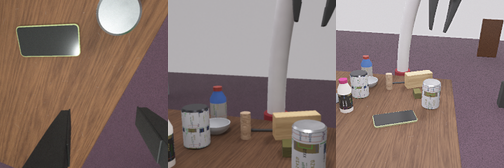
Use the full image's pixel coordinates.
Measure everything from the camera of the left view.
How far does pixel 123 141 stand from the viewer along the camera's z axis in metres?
1.35

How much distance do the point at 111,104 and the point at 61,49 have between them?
204 millimetres

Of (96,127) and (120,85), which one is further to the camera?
(96,127)

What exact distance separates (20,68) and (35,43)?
0.297 feet

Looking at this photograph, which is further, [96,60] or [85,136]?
[85,136]

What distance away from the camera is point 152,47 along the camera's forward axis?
103.1 centimetres

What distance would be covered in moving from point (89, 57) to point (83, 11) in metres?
0.11

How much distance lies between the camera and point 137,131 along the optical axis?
4.245ft

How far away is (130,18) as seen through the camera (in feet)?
0.93

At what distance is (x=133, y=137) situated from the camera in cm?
132.2

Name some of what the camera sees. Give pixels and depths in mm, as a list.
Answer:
- phone (49, 40): 420 mm
- can (118, 15): 284 mm

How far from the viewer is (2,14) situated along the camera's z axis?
0.42m

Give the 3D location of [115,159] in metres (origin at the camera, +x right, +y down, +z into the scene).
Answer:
(0.263, 0.629, 1.441)

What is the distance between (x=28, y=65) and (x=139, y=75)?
2.698 feet

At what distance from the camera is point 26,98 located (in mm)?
512

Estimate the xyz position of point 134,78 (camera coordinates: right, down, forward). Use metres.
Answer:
(0.325, -0.037, 1.125)

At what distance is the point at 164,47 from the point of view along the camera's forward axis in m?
1.02

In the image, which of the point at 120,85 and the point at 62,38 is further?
the point at 120,85
